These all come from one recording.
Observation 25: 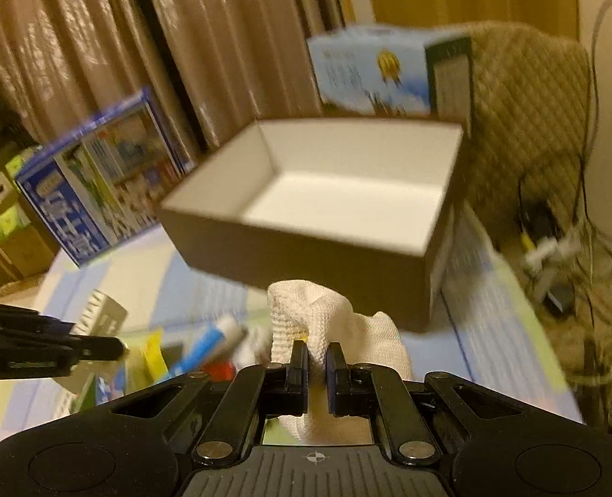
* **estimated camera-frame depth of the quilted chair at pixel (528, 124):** 61 centimeters
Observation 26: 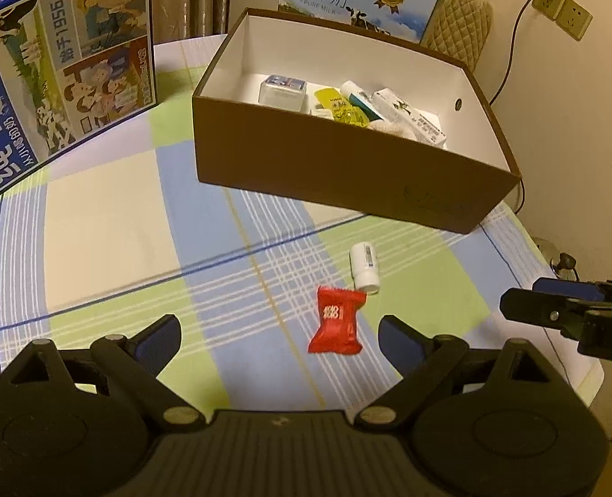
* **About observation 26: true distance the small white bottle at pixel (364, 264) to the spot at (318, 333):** 8 centimeters
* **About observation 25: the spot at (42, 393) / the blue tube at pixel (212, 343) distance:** 31 centimeters
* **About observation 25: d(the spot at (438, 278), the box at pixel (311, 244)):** 13 centimeters
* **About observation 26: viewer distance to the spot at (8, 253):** 27 centimeters
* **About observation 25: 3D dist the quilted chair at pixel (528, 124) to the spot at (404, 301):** 61 centimeters
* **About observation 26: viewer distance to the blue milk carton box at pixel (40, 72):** 24 centimeters
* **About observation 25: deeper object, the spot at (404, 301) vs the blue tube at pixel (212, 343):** the blue tube at pixel (212, 343)
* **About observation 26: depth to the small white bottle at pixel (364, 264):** 33 centimeters
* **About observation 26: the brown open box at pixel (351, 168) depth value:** 32 centimeters
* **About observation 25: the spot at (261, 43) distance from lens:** 131 centimeters
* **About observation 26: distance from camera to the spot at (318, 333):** 30 centimeters
